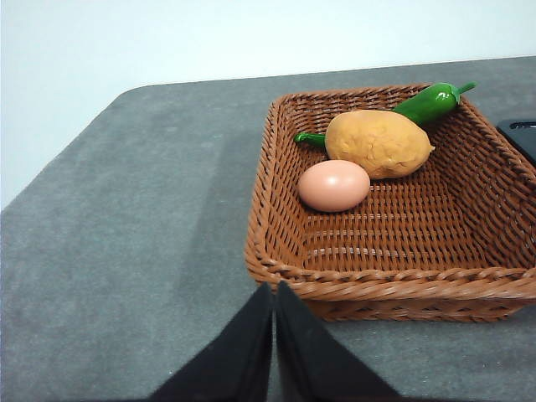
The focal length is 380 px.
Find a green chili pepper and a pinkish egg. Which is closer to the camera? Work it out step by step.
Green chili pepper: pixel (434, 102), depth ≈ 36.3 cm
Pinkish egg: pixel (333, 185), depth ≈ 30.2 cm
Compare the depths: 30.2 < 36.3
Closer: pinkish egg
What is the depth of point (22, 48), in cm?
65.1
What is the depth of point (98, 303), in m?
0.274
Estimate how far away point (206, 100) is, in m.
0.620
